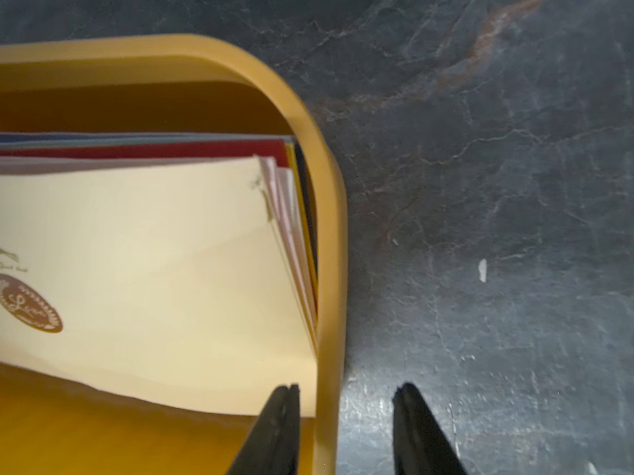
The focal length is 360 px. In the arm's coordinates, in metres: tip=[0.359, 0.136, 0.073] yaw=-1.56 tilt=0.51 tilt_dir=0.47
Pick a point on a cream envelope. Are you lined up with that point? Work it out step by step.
Cream envelope: pixel (152, 267)
Going straight down, the gripper lands at: (349, 401)
Offset right in the picture ≈ -0.063 m
Offset up in the picture ≈ 0.030 m
Picture right, in the arm's axes = (cos(yaw), sin(yaw)) = (cos(-1.56), sin(-1.56)) = (0.011, -1.000)
Picture up, in the arm's axes = (-sin(yaw), cos(yaw)) = (1.000, 0.011)
Move = offset right × picture right + offset up × picture up = -0.063 × (0.011, -1.000) + 0.030 × (1.000, 0.011) = (0.029, 0.063) m
Target = tip + move = (0.359, 0.136) + (0.029, 0.063) = (0.388, 0.199) m
Distance to move = √(0.029² + 0.063²) = 0.069 m
Lined up (within 0.02 m)? 0.069 ≥ 0.02, so no
